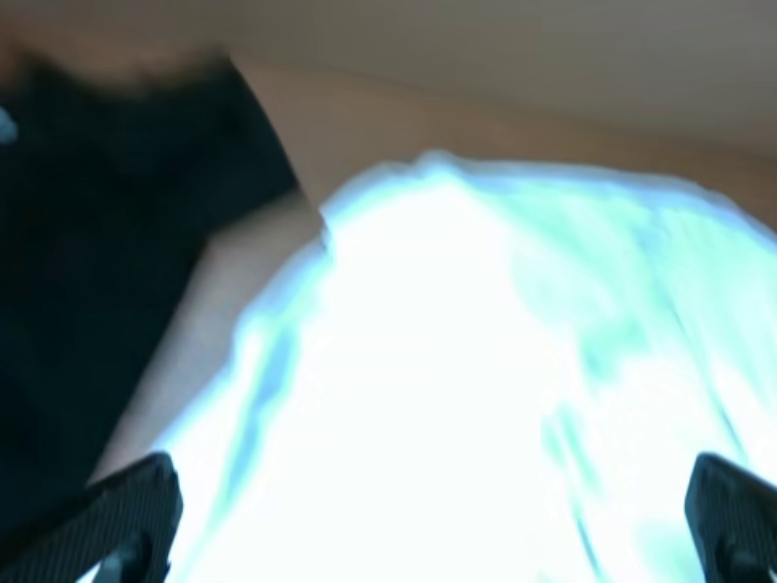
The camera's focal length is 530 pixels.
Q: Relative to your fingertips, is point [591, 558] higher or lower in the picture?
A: lower
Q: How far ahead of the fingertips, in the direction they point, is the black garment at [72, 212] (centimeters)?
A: 23.8
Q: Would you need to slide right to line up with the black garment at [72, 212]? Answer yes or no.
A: no
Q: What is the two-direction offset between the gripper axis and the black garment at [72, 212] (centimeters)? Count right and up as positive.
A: [-22.5, -2.4]
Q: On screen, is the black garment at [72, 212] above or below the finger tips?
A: above
